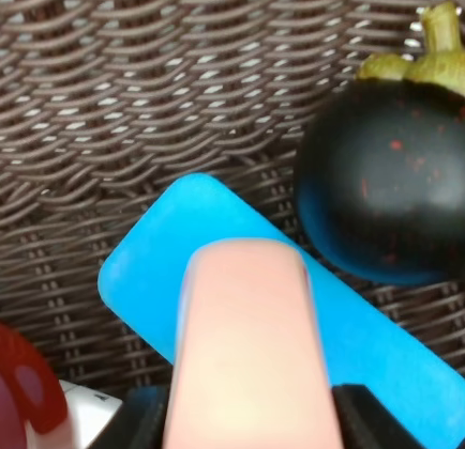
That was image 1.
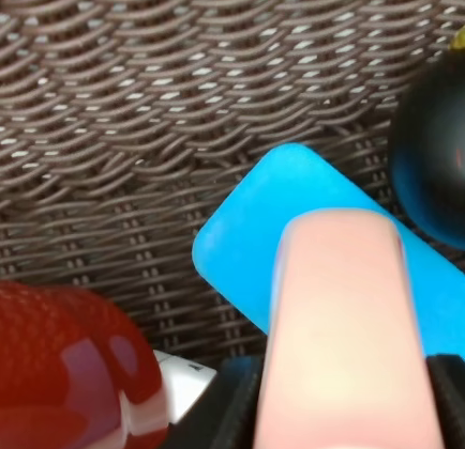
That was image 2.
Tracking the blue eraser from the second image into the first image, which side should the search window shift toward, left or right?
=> left
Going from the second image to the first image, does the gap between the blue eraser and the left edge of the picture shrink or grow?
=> shrink
